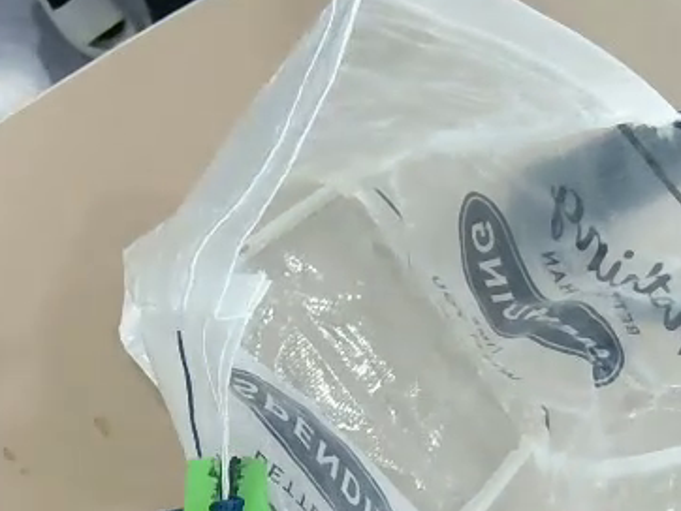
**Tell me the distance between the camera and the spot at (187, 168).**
About 40.8 centimeters.

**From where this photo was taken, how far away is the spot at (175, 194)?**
About 40.3 centimeters.

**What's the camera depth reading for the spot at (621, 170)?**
About 25.2 centimeters.

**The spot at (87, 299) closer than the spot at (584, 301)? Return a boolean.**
False

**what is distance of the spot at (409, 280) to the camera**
About 41.1 centimeters.

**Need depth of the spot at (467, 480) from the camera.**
About 39.3 centimeters.

